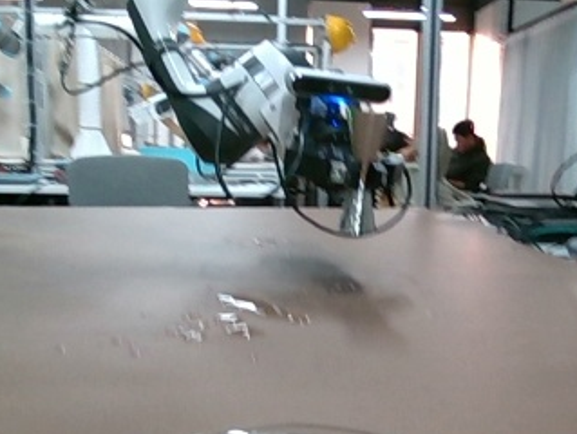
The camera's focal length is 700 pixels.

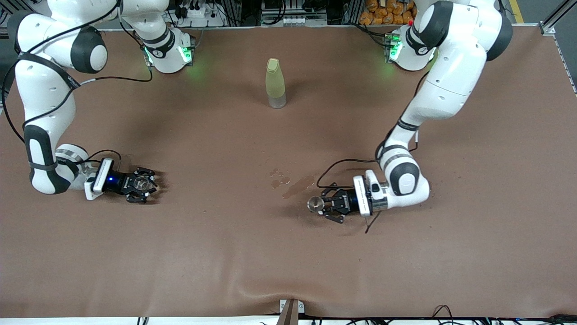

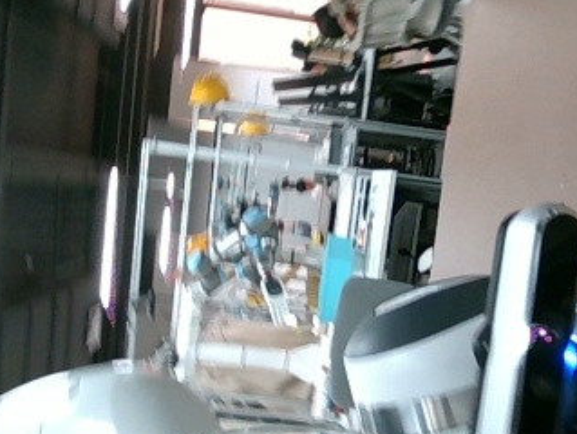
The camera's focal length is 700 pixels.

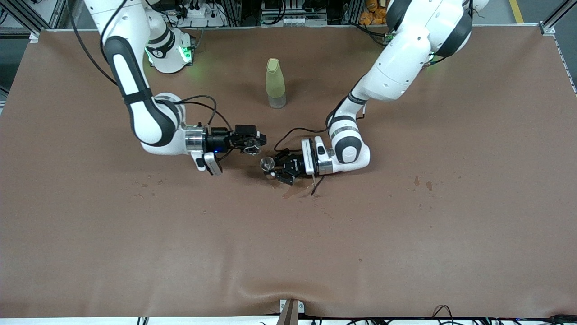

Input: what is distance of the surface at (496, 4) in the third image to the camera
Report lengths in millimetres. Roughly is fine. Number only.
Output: 1109
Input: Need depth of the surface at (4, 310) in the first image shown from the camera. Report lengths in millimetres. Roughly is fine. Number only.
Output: 637
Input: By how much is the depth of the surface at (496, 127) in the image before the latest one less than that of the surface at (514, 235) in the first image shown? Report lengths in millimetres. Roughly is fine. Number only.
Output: 240
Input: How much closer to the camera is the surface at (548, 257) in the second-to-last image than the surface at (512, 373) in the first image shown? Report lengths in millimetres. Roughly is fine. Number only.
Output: 245
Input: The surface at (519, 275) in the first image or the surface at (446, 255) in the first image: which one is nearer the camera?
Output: surface at (519, 275) in the first image
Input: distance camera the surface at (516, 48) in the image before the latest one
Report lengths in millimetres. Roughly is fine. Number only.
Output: 963
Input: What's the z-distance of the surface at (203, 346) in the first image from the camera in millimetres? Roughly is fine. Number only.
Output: 523
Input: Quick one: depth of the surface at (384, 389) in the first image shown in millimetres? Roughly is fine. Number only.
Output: 423
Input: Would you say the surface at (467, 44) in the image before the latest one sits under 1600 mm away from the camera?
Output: yes
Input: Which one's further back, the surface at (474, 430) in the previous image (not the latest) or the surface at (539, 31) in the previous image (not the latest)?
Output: surface at (539, 31) in the previous image (not the latest)
